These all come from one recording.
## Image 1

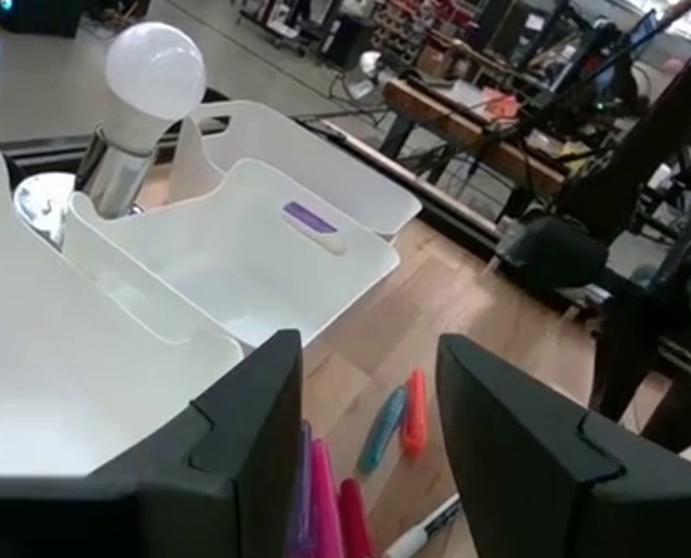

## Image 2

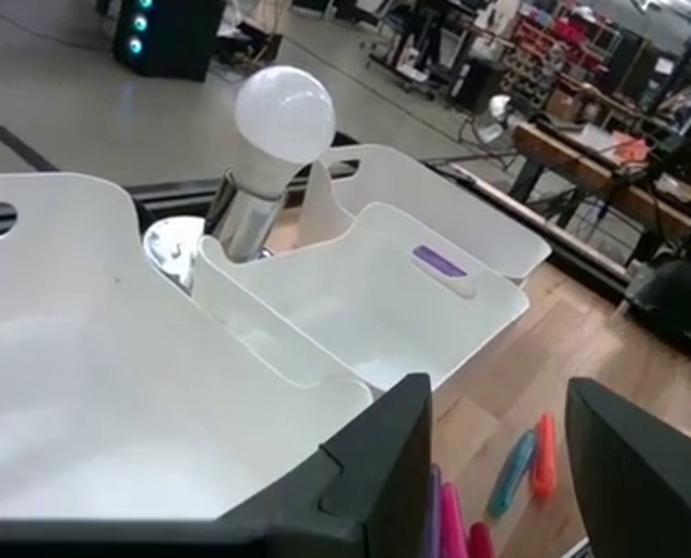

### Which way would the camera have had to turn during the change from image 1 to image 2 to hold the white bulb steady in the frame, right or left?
right

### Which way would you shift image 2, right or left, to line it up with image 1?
left

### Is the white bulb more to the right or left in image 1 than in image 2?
left

